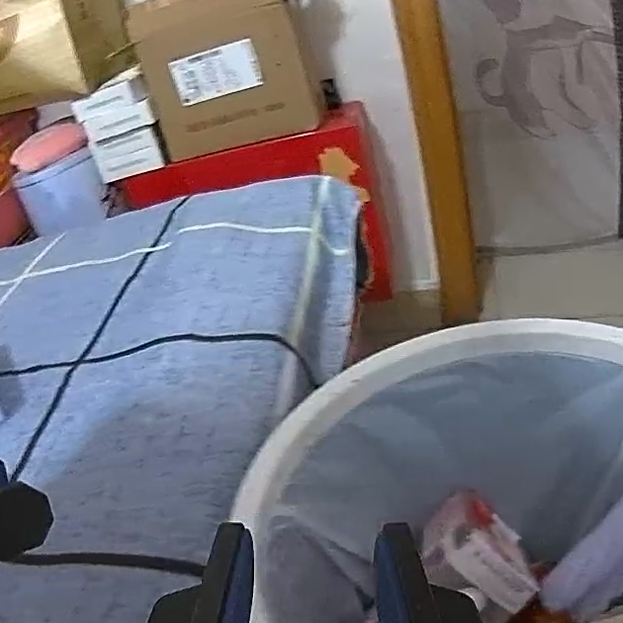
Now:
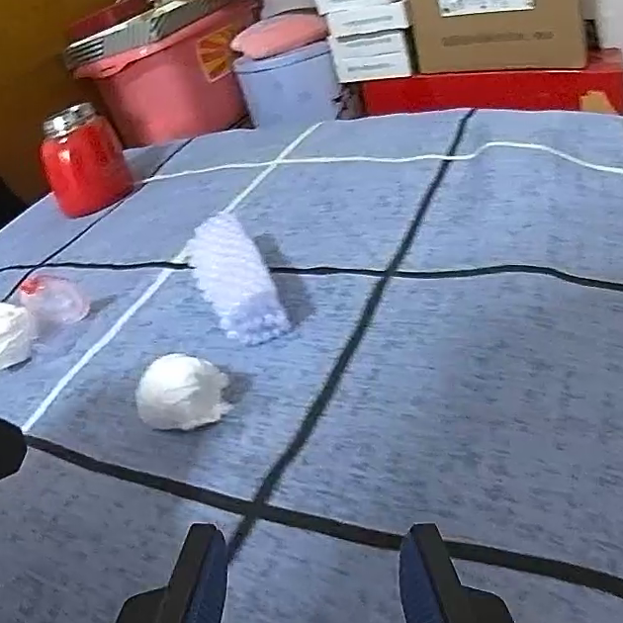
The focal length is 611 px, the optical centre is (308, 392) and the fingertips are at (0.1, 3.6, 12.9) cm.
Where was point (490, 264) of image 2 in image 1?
[146, 341]
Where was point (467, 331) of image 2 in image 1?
[117, 399]
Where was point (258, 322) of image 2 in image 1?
out of view
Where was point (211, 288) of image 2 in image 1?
out of view
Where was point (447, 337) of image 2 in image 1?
[104, 406]
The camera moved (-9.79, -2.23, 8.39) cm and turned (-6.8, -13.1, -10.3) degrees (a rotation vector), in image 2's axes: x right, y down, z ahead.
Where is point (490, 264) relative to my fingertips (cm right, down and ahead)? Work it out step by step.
Same point in image 1: (146, 341)
Lens distortion: too large to triangulate
Estimated depth ≈ 30.5 cm
Right of the camera ≈ 9.6 cm
Down from the camera ≈ -6.7 cm
From the fingertips = (right, down, depth) − fingertips = (9.6, -6.7, 30.5) − (0.1, 3.6, 12.9) = (9.5, -10.3, 17.6) cm
Between the fingers? no
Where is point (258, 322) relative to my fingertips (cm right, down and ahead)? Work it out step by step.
Same point in image 1: out of view, so can't triangulate
Estimated depth ≈ 30.1 cm
Right of the camera = (x − centre x) × depth / focal length = (258 − 308) × 30.1 / 611 = -2.5 cm
Down from the camera = (y − centre y) × depth / focal length = (322 − 392) × 30.1 / 611 = -3.4 cm
From the fingertips = (right, down, depth) − fingertips = (-2.5, -3.4, 30.1) − (0.1, 3.6, 12.9) = (-2.6, -7.0, 17.2) cm
Between the fingers? no
